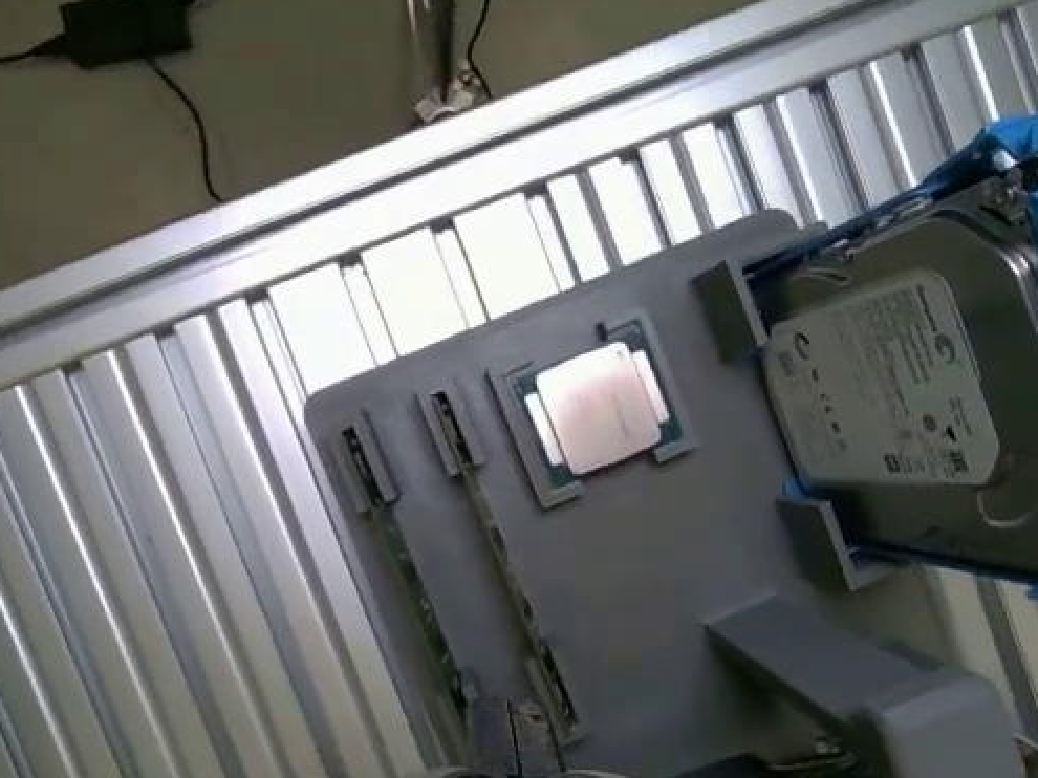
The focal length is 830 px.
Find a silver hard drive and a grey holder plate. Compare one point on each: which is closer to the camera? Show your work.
Silver hard drive: pixel (934, 395), depth ≈ 22.2 cm
Grey holder plate: pixel (690, 539), depth ≈ 32.7 cm
Depths: 22.2 < 32.7
Closer: silver hard drive
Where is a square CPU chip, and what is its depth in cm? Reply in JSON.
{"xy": [602, 420], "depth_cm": 31.1}
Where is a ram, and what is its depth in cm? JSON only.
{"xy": [495, 560], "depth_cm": 32.6}
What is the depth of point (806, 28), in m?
0.331
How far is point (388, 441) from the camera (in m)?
0.325
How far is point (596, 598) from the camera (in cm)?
32.7
